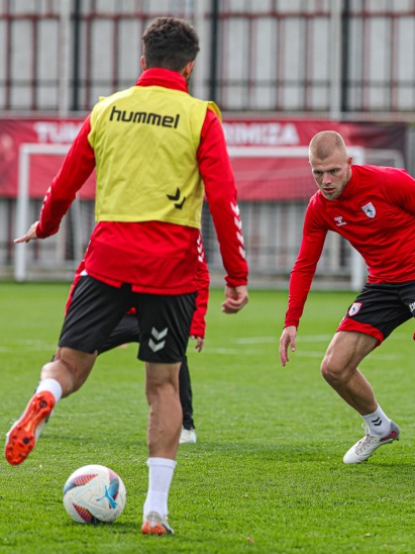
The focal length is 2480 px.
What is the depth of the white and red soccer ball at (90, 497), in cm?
986.7
